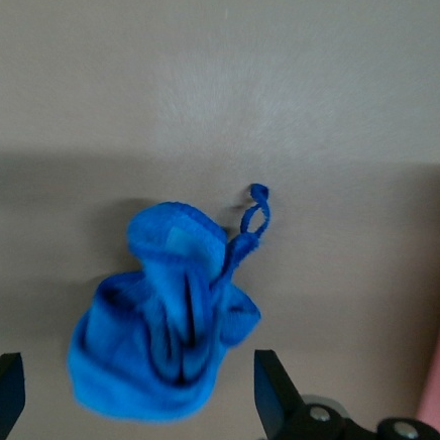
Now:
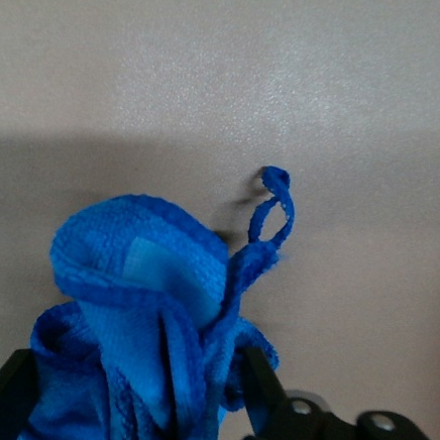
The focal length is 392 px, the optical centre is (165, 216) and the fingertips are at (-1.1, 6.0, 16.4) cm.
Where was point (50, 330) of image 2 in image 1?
[108, 291]
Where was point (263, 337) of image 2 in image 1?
[250, 300]
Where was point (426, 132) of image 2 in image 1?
[362, 162]
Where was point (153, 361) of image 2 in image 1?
[181, 300]
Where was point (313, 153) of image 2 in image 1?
[285, 175]
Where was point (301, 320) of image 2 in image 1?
[276, 288]
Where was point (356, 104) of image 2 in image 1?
[315, 142]
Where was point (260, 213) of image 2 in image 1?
[248, 214]
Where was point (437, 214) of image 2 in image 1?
[371, 218]
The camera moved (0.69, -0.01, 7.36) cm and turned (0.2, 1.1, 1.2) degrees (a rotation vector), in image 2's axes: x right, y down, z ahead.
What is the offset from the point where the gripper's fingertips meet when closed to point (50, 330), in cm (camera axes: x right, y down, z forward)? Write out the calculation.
Same point in image 1: (108, 291)
Lens distortion: small
Without the rotation = (108, 291) rotated by (-0.2, -1.1, -1.2) degrees = (102, 294)
Parallax in x = 102 - 50 = 52 px
Pixels from centre = 102 - 165 = -63 px
Depth = (focal length * move right - pixels from centre * move ahead) / parallax = (392 * 0.69 - (-63) * 7.36) / 52 = (270.48 - (-463.68)) / 52 = 734.16 / 52 = 14.1 cm
Right of the camera = (x - centre x) * depth / focal length = (50 - 165) * 14.1 / 392 = -4.1 cm
Down from the camera = (y - centre y) * depth / focal length = (330 - 216) * 14.1 / 392 = 4.1 cm
From the fingertips = (right, down, depth) - fingertips = (-4.1, 4.1, 14.1) - (-1.1, 6.0, 16.4) = (-3.0, -1.9, -2.3) cm
If I closed now, would that point be between the fingertips? no
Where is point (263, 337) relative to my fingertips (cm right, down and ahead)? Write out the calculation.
Same point in image 1: (250, 300)
Lens distortion: small
Without the rotation = (250, 300) rotated by (-0.2, -1.1, -1.2) degrees = (244, 299)
Parallax in y = 299 - 337 = -38 px
Pixels from centre = 299 - 216 = 83 px
Depth = (focal length * move down - pixels from centre * move ahead) / parallax = (392 * (-0.01) - 83 * 7.36) / (-38) = (-3.92 - 610.88) / (-38) = -614.8 / (-38) = 16.2 cm
Right of the camera = (x - centre x) * depth / focal length = (263 - 165) * 16.2 / 392 = 4.0 cm
Down from the camera = (y - centre y) * depth / focal length = (337 - 216) * 16.2 / 392 = 5.0 cm
From the fingertips = (right, down, depth) - fingertips = (4.0, 5.0, 16.2) - (-1.1, 6.0, 16.4) = (5.1, -1.0, -0.2) cm
If I closed now, would that point be between the fingertips? no
